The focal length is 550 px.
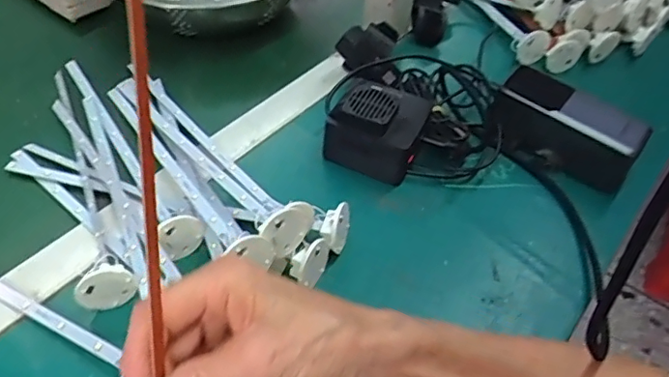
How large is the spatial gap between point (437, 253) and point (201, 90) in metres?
0.344

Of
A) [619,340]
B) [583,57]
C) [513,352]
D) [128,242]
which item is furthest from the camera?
[619,340]

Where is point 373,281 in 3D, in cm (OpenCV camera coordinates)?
(3.0, 7.2, 42.3)

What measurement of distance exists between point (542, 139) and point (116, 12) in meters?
0.468

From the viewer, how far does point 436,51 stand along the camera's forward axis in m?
0.647

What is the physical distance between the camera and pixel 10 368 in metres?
0.350

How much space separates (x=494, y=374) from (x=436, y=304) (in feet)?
0.381

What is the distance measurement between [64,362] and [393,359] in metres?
0.220

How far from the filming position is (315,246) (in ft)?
1.282

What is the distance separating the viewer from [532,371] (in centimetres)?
30.3

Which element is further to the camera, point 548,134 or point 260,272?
point 548,134

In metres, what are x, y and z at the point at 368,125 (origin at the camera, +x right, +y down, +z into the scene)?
(0.028, -0.052, 0.452)

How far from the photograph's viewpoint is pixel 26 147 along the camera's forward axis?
19.30 inches

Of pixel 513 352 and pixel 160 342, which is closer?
pixel 160 342

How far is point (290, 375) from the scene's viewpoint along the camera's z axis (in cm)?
24.6

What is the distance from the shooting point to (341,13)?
2.223ft

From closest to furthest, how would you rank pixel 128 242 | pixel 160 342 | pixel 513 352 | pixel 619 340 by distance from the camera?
pixel 160 342 < pixel 513 352 < pixel 128 242 < pixel 619 340

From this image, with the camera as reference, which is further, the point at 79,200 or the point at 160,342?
the point at 79,200

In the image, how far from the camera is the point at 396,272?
1.412 ft

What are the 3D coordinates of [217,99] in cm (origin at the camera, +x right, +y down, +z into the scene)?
(-13.6, -10.4, 63.9)

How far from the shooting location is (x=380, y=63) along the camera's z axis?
0.532 metres

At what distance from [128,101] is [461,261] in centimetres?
34.8
